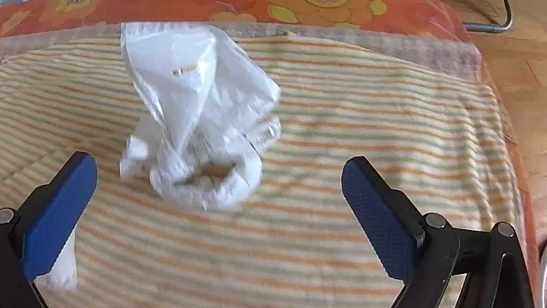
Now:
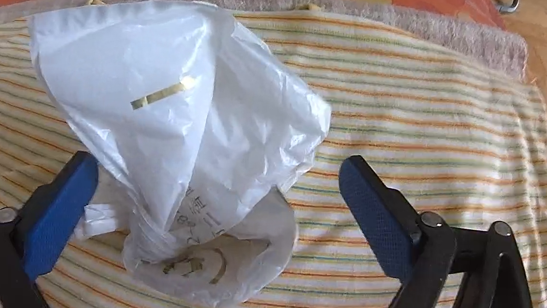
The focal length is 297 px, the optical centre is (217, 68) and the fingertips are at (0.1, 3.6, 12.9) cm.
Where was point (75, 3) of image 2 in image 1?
[115, 30]
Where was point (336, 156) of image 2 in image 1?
[300, 132]
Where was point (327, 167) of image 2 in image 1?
[293, 138]
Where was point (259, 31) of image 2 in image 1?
[250, 51]
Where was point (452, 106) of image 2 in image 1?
[397, 99]
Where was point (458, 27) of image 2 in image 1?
[410, 42]
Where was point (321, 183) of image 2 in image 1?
[289, 148]
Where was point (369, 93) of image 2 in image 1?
[327, 91]
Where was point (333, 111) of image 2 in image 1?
[298, 102]
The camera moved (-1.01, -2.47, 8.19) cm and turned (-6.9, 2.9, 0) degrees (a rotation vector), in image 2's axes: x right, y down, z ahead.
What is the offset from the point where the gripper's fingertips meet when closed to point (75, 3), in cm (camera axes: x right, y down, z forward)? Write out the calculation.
In image 1: (115, 30)
Lens distortion: too large to triangulate
Depth by eye: about 23.6 cm
Right of the camera: about -12.5 cm
Down from the camera: about -5.7 cm
Offset = (right, down, depth) - fingertips = (-12.5, -5.7, 23.6) - (0.1, 3.6, 12.9) = (-12.6, -9.3, 10.7) cm
Between the fingers? no
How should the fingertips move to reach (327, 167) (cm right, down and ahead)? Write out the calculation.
In image 1: (293, 138)
Lens distortion: too large to triangulate
Depth by eye: about 14.0 cm
Right of the camera: about 5.7 cm
Down from the camera: about 5.2 cm
Offset = (right, down, depth) - fingertips = (5.7, 5.2, 14.0) - (0.1, 3.6, 12.9) = (5.6, 1.6, 1.1) cm
Between the fingers? no
